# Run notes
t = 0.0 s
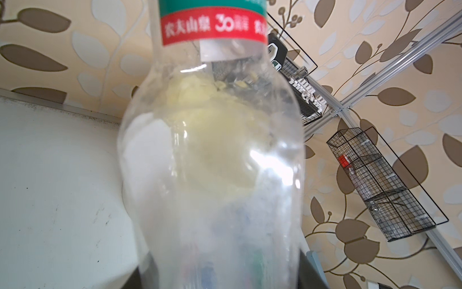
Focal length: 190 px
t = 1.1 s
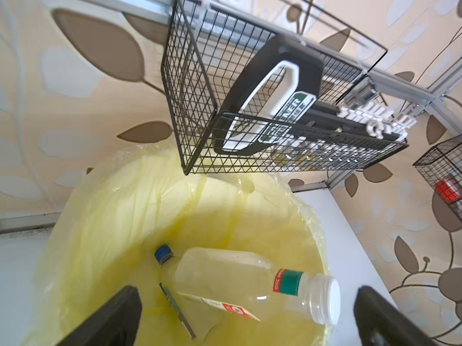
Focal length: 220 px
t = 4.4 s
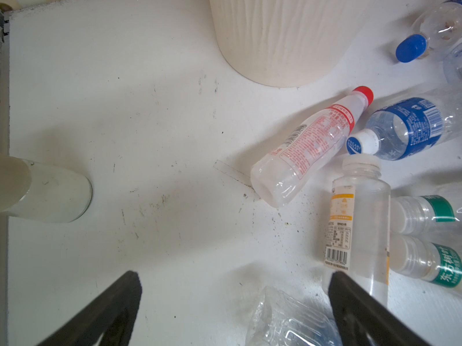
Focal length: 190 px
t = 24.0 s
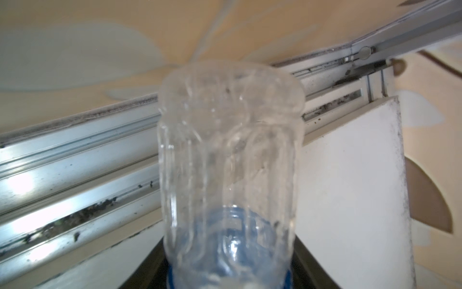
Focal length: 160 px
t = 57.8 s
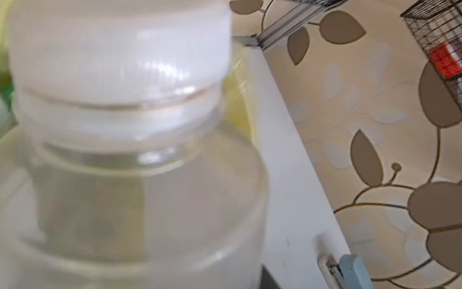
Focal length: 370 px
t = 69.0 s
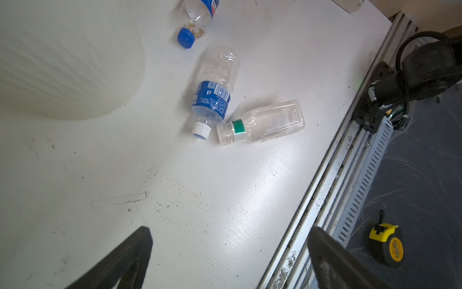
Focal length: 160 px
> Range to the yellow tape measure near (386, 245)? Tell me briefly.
About 323 mm from the camera.
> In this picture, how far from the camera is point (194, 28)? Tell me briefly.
About 317 mm.
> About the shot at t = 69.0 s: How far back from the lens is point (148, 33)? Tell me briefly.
The camera is 330 mm from point (148, 33).
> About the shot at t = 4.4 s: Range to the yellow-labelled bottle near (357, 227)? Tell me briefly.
It's roughly 193 mm from the lens.
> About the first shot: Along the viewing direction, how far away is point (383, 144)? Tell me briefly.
Maybe 768 mm.
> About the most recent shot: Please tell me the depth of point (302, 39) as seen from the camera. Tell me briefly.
About 409 mm from the camera.
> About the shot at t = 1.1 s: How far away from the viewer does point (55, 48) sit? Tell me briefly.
Around 260 mm.
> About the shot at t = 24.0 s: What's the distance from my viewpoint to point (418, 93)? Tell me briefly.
Point (418, 93) sits about 202 mm away.
